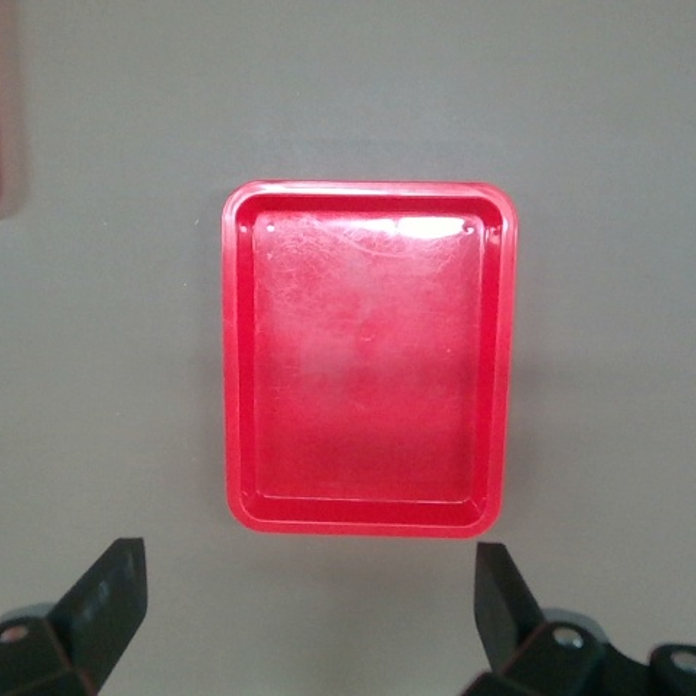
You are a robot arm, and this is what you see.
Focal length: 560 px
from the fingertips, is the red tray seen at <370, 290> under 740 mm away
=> yes
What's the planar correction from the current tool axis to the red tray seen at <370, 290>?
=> right by 31 mm; up by 73 mm
